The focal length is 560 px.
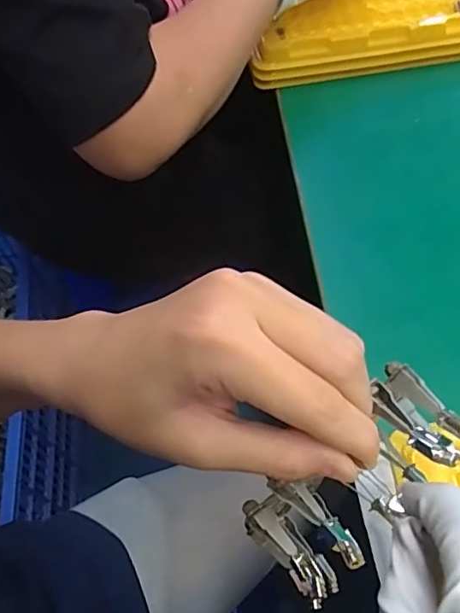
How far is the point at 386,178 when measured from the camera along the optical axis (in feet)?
1.714

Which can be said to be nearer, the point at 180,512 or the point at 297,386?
the point at 297,386

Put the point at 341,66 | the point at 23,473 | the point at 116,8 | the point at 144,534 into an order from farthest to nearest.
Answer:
the point at 23,473 > the point at 341,66 > the point at 144,534 > the point at 116,8

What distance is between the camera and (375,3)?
1.979 ft

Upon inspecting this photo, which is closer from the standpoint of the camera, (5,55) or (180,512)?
(5,55)

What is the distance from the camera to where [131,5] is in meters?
0.439

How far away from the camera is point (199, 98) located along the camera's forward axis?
473mm

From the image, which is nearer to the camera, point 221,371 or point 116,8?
point 221,371

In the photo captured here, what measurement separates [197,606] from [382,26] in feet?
1.938

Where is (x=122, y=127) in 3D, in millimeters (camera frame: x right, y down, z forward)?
(-78, -129, 453)

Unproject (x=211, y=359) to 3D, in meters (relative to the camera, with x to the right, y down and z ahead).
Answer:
(-0.005, 0.018, 0.179)

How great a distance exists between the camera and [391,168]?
0.526 m

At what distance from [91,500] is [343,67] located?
503 mm

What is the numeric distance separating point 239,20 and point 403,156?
0.181 meters

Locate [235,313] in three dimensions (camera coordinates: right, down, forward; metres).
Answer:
(0.002, 0.004, 0.187)

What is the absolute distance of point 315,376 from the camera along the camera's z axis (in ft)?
0.606

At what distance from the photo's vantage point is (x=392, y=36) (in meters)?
0.571

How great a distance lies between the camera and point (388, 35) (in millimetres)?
570

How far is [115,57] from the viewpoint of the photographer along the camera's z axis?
1.446 ft

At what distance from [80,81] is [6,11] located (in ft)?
0.194

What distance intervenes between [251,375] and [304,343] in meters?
0.023

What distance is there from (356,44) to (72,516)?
0.531 m

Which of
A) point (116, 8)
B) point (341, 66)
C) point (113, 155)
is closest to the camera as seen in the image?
point (116, 8)
